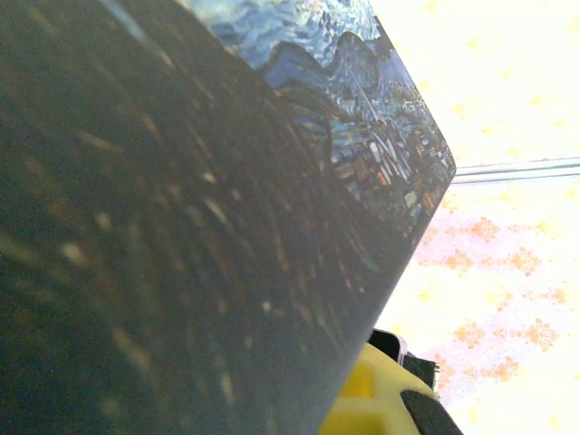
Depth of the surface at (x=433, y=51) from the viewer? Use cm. The camera is 53.1 centimetres from the surface at (x=433, y=51).
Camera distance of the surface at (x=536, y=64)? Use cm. Approximately 53.8 centimetres.
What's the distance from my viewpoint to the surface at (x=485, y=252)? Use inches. I'd say 28.9 inches.
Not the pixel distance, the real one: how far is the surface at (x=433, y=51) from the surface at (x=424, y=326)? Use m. approx 0.504 metres
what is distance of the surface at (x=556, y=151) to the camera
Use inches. 28.3 inches from the camera.
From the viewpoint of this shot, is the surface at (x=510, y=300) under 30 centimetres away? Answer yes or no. No
